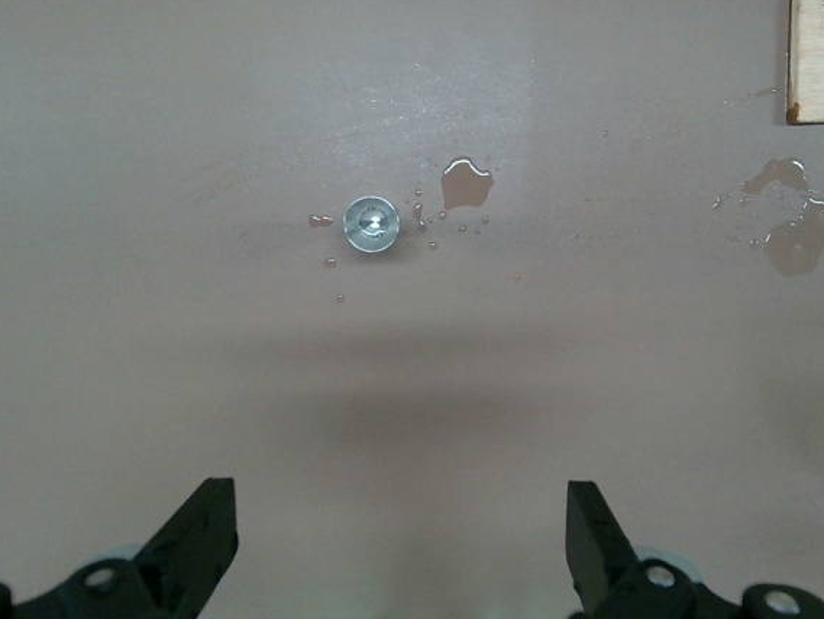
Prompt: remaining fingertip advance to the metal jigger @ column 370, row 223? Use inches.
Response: Roughly 15.3 inches.

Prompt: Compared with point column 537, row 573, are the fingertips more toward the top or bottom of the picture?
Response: Top.

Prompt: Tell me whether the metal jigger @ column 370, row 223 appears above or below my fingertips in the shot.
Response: Above.

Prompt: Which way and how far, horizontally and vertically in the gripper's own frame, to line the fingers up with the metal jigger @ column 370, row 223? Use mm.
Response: 57 millimeters left and 80 millimeters up.

